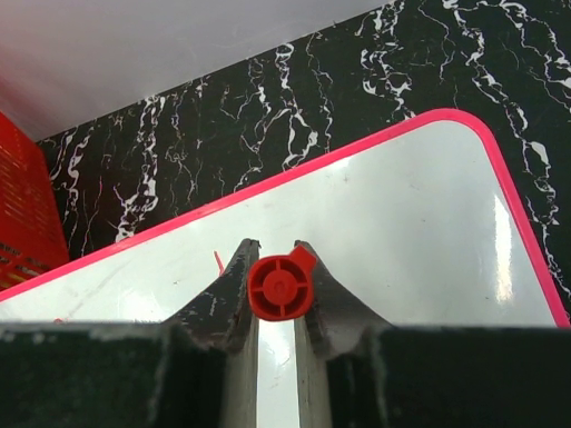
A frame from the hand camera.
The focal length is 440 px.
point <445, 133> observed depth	8.2 inches
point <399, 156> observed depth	8.6 inches
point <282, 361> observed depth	9.6 inches
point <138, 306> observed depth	10.1 inches
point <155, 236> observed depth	9.8 inches
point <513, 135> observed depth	15.7 inches
